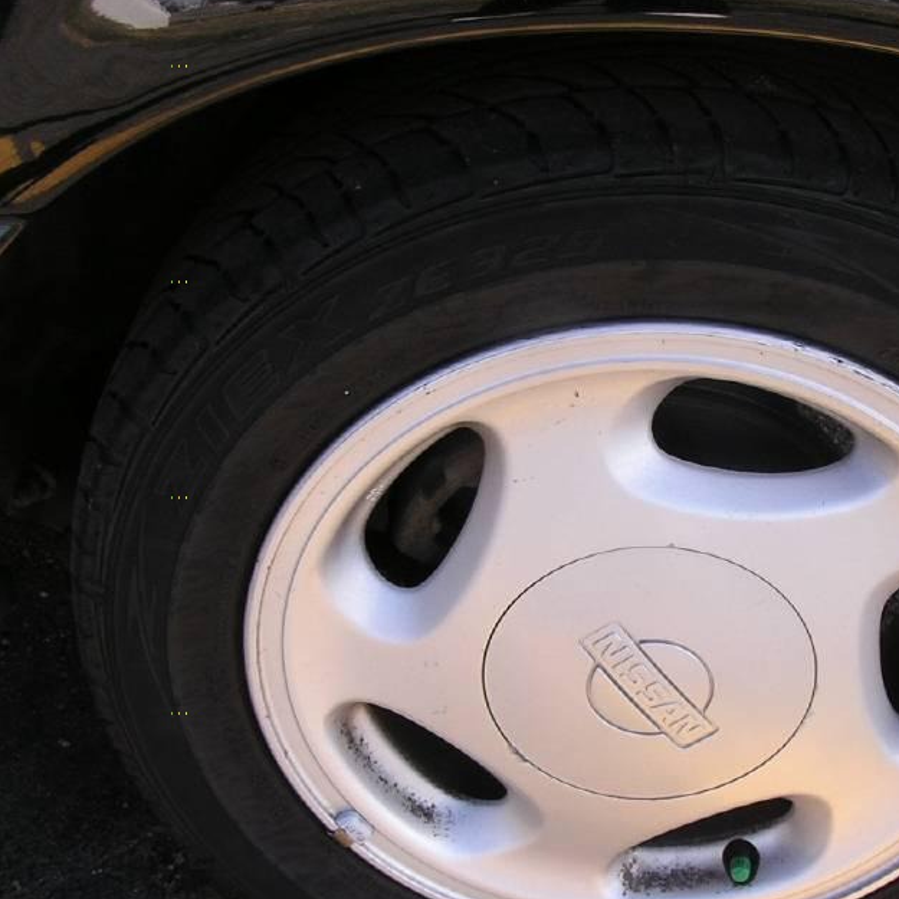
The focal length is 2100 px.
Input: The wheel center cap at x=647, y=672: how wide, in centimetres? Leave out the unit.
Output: 16.7
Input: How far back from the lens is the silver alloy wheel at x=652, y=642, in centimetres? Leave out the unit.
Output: 105.9
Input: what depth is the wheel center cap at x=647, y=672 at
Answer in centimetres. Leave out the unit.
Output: 106.4
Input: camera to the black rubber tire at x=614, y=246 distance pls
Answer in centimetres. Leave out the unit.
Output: 96.5
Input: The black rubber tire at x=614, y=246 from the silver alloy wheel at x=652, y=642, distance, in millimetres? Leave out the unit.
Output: 208
